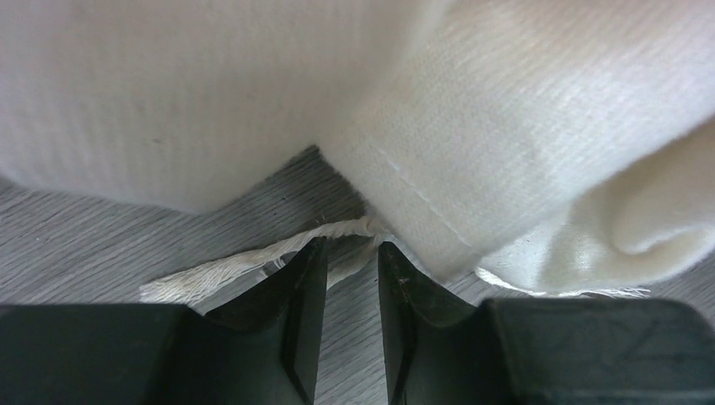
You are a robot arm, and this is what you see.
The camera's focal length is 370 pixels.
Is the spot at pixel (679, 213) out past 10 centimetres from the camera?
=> No
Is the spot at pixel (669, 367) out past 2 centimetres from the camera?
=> Yes
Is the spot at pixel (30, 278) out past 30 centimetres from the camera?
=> No
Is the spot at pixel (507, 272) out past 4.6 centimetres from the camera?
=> Yes
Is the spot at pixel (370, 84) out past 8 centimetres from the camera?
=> No
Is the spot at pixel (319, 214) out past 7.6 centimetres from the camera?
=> Yes
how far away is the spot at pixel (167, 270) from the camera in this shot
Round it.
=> Around 15 centimetres
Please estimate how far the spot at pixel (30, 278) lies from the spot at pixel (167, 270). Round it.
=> Around 5 centimetres
